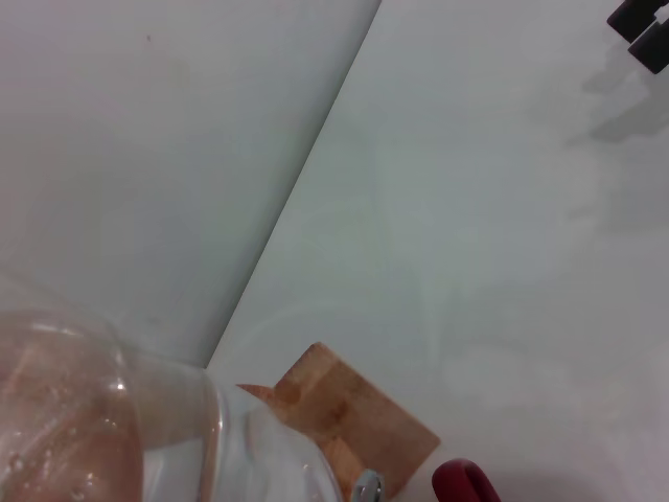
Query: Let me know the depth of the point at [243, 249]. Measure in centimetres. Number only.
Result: 43
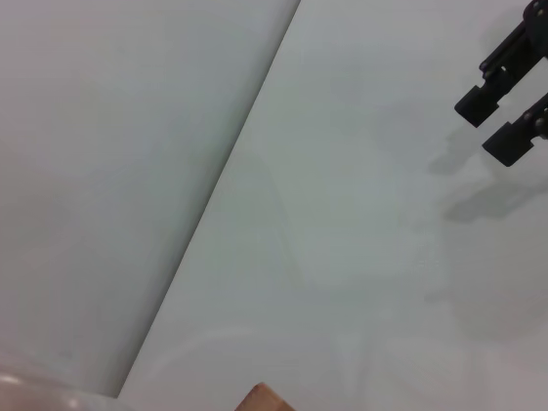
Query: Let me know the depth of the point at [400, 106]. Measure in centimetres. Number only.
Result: 44
